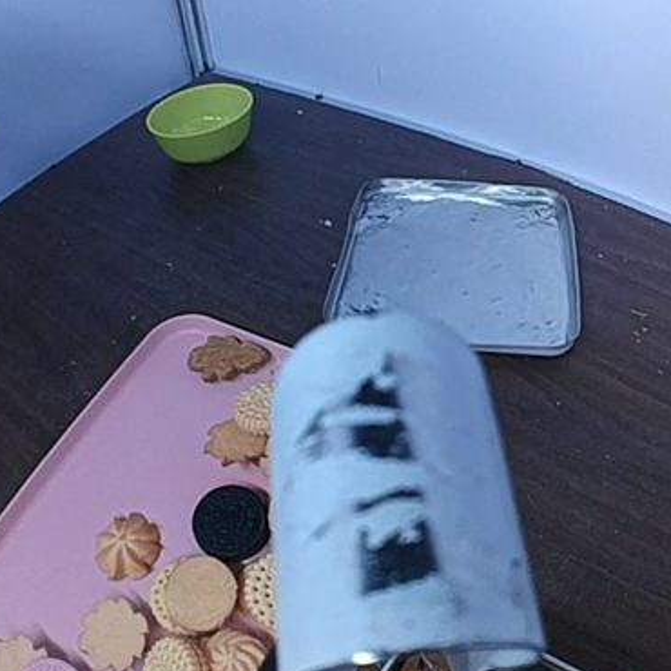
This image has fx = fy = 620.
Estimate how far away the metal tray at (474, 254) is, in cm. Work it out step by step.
Physical size ≈ 18.9 cm
Opposite edges: (341, 256), (576, 274)
Apparent size = √((576 − 341)² + (274 − 256)²) = 236 px
Distance = focal length × physical size ÷ apparent size = 620 × 18.9 ÷ 236 = 49.7 cm
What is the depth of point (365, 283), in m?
0.476
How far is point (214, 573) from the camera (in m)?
0.303
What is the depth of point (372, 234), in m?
0.514
